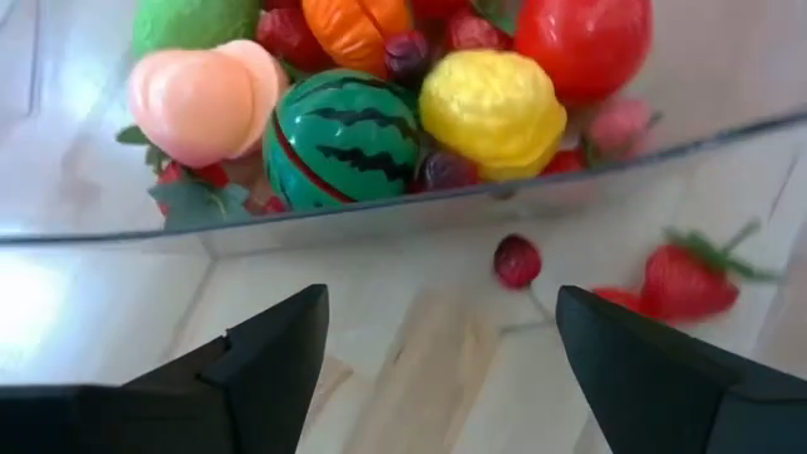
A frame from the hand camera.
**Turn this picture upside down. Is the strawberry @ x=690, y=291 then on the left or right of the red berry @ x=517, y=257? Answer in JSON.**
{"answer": "left"}

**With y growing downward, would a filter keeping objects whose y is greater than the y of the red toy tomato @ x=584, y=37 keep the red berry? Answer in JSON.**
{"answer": "yes"}

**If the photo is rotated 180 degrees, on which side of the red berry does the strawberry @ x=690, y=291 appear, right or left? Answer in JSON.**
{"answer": "left"}

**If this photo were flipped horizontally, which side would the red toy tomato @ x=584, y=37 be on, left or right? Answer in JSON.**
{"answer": "left"}

